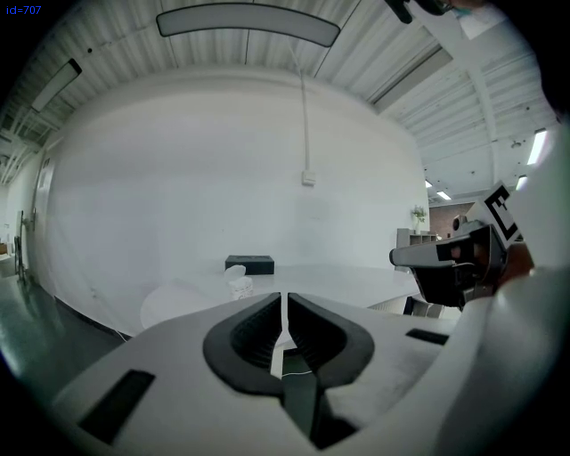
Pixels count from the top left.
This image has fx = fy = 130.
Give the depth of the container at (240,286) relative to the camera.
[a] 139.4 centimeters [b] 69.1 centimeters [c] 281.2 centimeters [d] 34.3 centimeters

[d] 34.3 centimeters

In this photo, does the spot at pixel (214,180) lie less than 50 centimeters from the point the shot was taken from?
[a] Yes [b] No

[b] No

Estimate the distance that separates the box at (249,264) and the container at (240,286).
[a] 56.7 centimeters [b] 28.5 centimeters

[b] 28.5 centimeters

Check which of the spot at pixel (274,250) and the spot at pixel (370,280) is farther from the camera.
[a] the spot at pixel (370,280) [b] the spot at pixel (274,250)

[b] the spot at pixel (274,250)

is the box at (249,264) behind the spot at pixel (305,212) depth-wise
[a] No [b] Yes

[a] No

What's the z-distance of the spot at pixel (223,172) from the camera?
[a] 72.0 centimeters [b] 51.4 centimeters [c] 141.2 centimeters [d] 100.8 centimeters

[a] 72.0 centimeters

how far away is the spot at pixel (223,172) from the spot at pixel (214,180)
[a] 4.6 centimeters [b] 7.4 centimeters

[b] 7.4 centimeters

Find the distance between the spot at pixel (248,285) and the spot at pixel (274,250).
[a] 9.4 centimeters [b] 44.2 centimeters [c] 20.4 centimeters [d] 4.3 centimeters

[b] 44.2 centimeters

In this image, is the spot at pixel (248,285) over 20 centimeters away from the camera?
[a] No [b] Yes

[b] Yes

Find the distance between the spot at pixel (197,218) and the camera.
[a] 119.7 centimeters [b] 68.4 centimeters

[b] 68.4 centimeters

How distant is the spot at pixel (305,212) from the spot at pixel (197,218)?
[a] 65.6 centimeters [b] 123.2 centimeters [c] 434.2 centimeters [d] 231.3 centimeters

[a] 65.6 centimeters

